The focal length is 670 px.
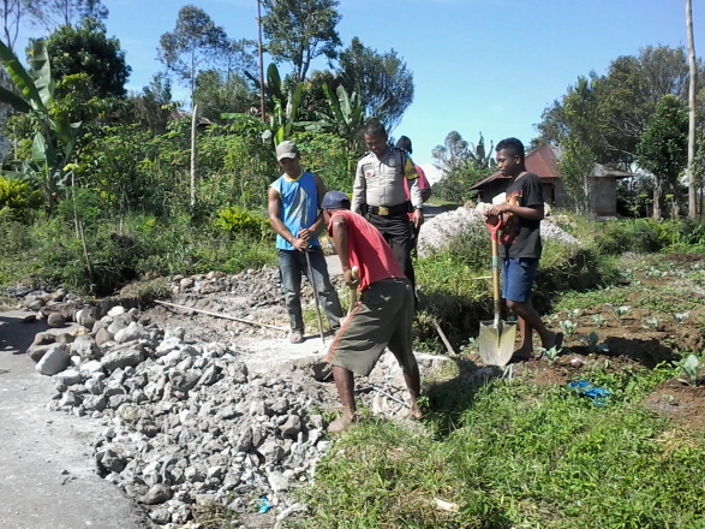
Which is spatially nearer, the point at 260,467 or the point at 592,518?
the point at 592,518

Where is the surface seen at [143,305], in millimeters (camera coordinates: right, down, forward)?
(-2492, 494, 7964)

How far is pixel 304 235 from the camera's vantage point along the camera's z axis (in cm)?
607

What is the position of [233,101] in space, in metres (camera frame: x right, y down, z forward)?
(-5.43, -7.42, 30.59)

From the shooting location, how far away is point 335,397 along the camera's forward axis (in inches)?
204

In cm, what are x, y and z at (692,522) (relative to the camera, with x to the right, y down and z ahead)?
(167, 127, 330)

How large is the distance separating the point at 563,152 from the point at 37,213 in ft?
66.9

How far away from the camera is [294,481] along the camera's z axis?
13.5ft

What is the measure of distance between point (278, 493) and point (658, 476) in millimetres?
2142

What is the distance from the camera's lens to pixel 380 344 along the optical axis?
4474mm

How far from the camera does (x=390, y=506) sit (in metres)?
3.50

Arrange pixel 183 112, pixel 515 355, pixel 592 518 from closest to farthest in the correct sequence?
pixel 592 518, pixel 515 355, pixel 183 112

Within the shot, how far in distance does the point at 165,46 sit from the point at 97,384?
3922 centimetres

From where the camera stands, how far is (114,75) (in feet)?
90.5

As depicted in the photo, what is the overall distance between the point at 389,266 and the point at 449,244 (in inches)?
200

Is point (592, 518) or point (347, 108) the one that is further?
point (347, 108)

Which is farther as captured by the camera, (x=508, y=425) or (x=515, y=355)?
(x=515, y=355)

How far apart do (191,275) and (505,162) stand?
5.09m

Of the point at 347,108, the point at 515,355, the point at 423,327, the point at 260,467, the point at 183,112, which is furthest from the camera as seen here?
the point at 183,112

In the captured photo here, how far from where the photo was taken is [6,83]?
114 feet

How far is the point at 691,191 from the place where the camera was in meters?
20.1

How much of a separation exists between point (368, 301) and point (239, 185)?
10.4m

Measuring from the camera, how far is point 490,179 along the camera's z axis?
29.7 meters
